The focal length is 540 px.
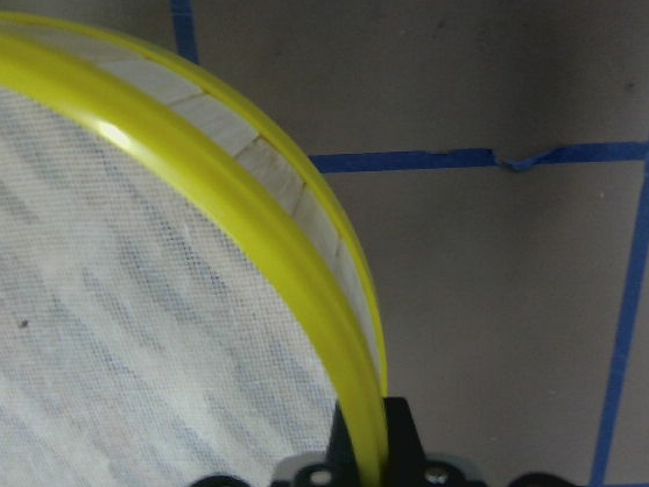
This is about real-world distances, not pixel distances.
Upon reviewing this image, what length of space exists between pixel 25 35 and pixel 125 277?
6.7 cm

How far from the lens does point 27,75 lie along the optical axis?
0.091 metres

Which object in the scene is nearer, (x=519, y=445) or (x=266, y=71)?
(x=266, y=71)

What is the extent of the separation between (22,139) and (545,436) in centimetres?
34.7

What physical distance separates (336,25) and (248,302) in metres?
0.166

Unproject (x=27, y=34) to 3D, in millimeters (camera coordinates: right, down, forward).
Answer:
(-55, -39, 100)

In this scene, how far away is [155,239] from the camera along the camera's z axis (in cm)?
13.9

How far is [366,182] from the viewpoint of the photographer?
0.287 m

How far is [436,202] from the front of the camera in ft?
0.952

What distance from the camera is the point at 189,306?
147 mm

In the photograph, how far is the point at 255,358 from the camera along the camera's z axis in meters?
0.151

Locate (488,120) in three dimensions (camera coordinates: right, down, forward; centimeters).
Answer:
(8.4, -6.3, 27.2)

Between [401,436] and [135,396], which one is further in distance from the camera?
[135,396]

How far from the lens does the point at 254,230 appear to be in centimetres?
9.8

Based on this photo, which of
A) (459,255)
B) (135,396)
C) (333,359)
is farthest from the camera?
(459,255)

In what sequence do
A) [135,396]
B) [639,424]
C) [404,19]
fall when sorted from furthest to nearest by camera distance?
[639,424] → [404,19] → [135,396]

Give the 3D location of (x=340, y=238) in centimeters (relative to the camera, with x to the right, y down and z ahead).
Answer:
(0.4, -0.1, 13.9)

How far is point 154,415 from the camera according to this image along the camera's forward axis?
16.2 cm

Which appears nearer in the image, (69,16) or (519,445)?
(69,16)

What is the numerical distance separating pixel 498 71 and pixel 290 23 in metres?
0.104

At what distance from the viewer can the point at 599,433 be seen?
13.84 inches

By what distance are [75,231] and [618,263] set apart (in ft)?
0.926

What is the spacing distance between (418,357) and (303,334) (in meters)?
0.202
